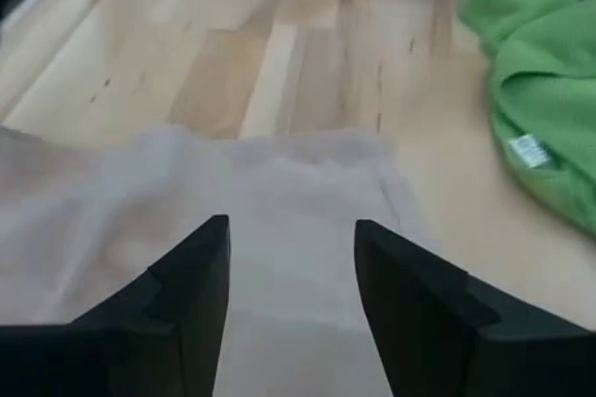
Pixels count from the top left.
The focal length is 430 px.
how far is the cloth at <575, 36> in front of gripper along the direction its pointing Answer: 6.4 in
The white label is how far from the camera? Answer: 9.1 in
Should the hand be moved left or right to match up with the white label? Answer: right
